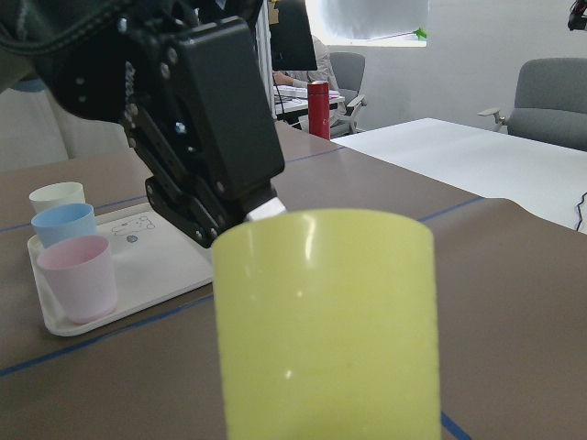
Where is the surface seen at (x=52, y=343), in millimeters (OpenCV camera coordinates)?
(-269, 139, 470)

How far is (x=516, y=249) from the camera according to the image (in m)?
0.582

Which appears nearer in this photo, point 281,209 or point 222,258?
point 222,258

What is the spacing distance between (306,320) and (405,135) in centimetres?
147.1

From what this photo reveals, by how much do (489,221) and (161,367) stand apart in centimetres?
51.6

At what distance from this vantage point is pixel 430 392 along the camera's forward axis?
138mm

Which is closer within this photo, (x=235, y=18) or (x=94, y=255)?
(x=235, y=18)

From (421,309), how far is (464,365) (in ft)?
1.028

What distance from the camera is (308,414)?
0.124 m

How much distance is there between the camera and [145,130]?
0.673 ft

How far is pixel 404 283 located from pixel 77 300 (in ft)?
1.462

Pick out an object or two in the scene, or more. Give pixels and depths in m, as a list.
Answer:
- red bottle [318, 108]: 1.250 m
- grey chair [550, 101]: 2.144 m

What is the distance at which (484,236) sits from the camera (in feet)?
2.030

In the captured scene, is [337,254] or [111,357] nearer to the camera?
[337,254]

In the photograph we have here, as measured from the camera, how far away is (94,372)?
0.426 metres

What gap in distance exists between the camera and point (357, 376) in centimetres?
12.4

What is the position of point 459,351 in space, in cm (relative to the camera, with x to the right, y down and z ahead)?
(16.4, 13.2, 42.0)

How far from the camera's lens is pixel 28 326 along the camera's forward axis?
49.8 cm
